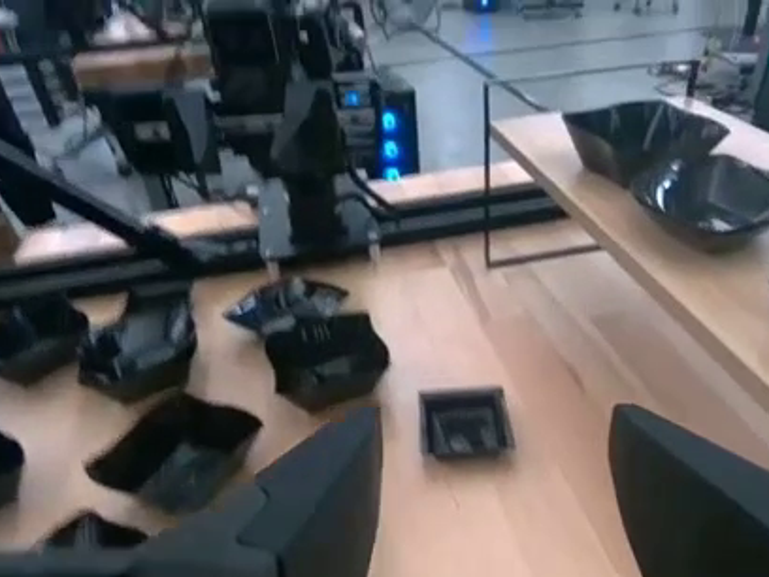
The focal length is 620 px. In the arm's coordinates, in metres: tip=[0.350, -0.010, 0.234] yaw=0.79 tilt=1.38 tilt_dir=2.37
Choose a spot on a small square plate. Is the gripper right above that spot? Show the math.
Small square plate: pixel (464, 423)
Going straight down, the gripper lands: below the picture
Offset right in the picture: about -0.001 m
Offset up in the picture: about 0.261 m
Picture right, in the arm's axes = (cos(yaw), sin(yaw)) = (cos(0.79), sin(0.79)) = (0.704, 0.710)
Picture up, in the arm's axes = (-sin(yaw), cos(yaw)) = (-0.710, 0.704)
Move = offset right * picture right + offset up * picture up = -0.001 * (0.704, 0.710) + 0.261 * (-0.710, 0.704) = (-0.186, 0.183) m
Goal = tip + move = (0.350, -0.010) + (-0.186, 0.183) = (0.164, 0.173) m
Distance to move = sqrt((-0.186)^2 + 0.183^2) = 0.261 m
Lined up (within 0.02 m)? 0.261 >= 0.02, so no
